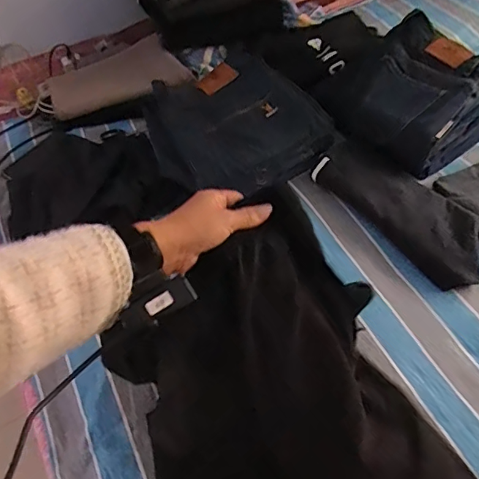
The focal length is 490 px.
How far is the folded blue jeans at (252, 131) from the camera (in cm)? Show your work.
Endpoints: (160, 168), (318, 103)
True size ~ 32.3 cm
Apparent size = sqrt((318 - 160)**2 + (168 - 103)**2) = 171 px
Distance from the camera = focal length * true size / apparent size = 490 * 32.3 / 171 = 92.6 cm
